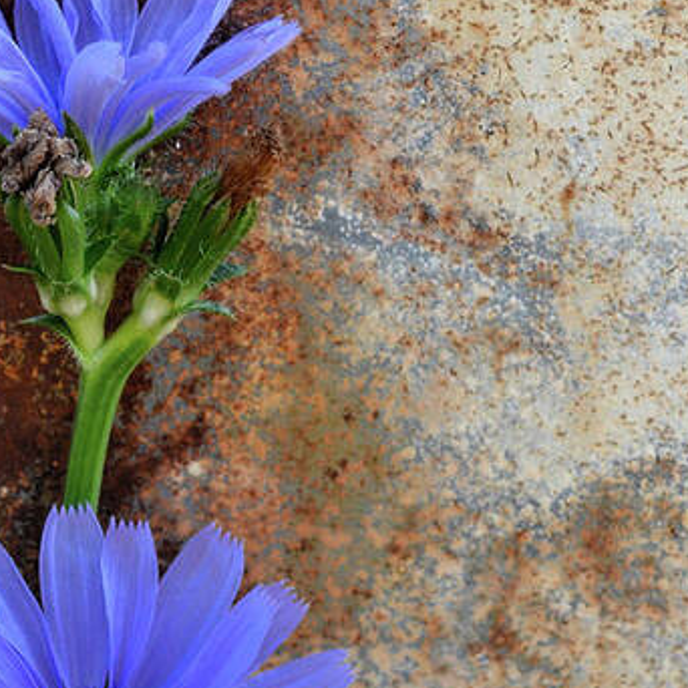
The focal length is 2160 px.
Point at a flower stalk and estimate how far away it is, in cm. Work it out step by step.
Position in the image: (103, 403)
Endpoints: (69, 503), (135, 312)
Size in pixels = sqrt((135 - 69)^2 + (503 - 312)^2) = 202 px
Real size: about 1.6 cm
Distance from the camera = focal length * real size / size in pixels = 2160 * 1.6 / 202 = 17.1 cm
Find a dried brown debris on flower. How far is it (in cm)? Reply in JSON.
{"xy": [41, 167], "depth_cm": 16.6}
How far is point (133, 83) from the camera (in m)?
0.172
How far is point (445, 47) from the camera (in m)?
0.186
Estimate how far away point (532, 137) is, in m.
0.187
